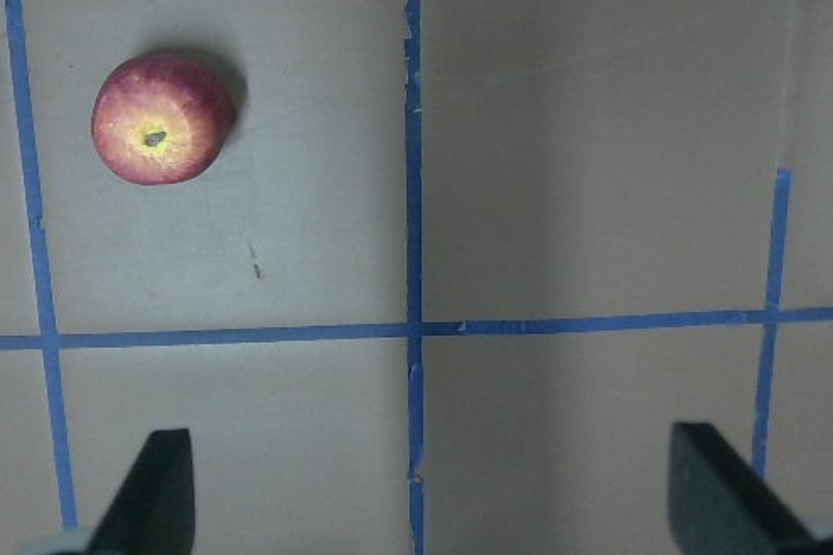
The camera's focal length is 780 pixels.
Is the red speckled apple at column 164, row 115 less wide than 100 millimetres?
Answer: yep
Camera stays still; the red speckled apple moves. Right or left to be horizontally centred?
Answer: right
